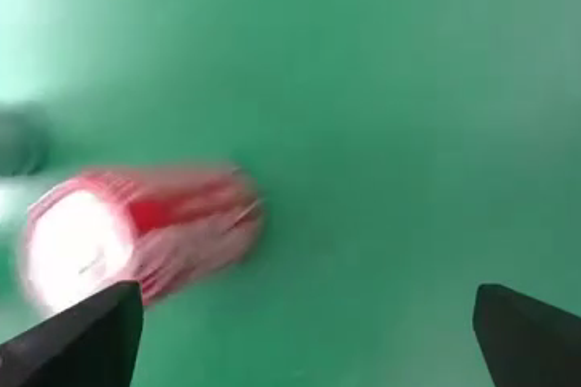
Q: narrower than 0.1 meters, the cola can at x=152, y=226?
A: Yes
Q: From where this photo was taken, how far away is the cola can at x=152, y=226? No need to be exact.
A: Approx. 0.21 meters
